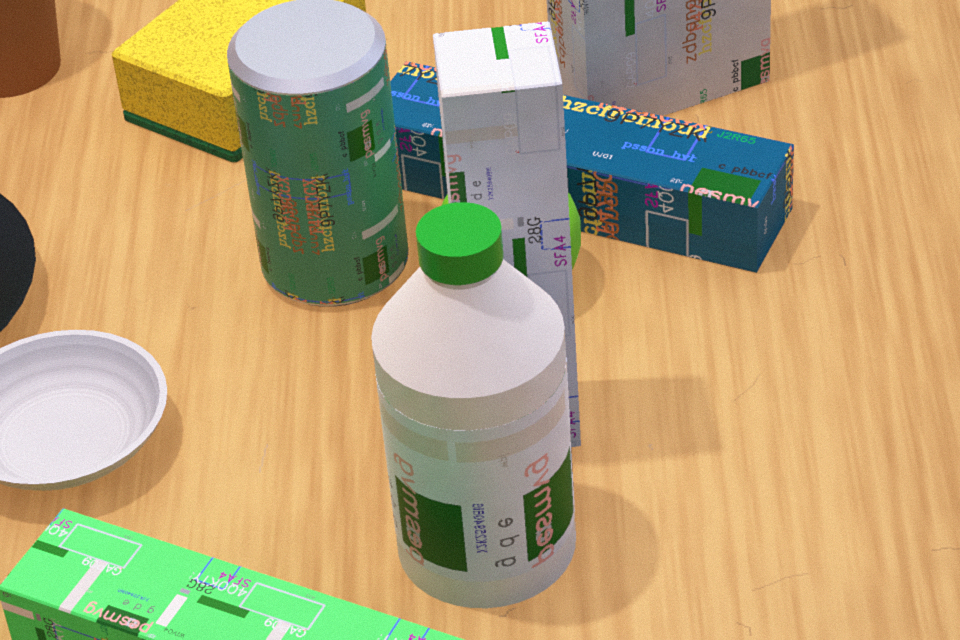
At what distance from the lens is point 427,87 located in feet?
3.69

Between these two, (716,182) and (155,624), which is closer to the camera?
(155,624)

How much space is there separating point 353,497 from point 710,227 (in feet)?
0.67

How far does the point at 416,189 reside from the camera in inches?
44.23

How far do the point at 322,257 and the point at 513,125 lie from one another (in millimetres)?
185

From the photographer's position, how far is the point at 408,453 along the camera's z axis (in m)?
0.89

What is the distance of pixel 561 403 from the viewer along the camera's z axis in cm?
89.2

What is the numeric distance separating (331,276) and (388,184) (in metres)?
0.05

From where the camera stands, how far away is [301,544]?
0.96m

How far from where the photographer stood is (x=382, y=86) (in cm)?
101.3

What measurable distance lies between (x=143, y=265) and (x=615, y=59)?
0.23 metres

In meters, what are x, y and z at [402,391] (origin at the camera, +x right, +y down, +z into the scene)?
(-0.028, 0.025, 0.870)

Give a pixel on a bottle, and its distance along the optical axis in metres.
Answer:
(475, 418), 0.866 metres

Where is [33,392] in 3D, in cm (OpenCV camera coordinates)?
(-18.8, 3.1, 103.1)

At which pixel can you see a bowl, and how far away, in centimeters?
(74, 407), 102.6 centimeters

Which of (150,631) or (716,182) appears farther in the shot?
(716,182)

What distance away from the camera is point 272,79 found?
0.99 meters

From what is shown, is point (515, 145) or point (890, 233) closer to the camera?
point (515, 145)

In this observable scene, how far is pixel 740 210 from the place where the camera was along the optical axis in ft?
3.44
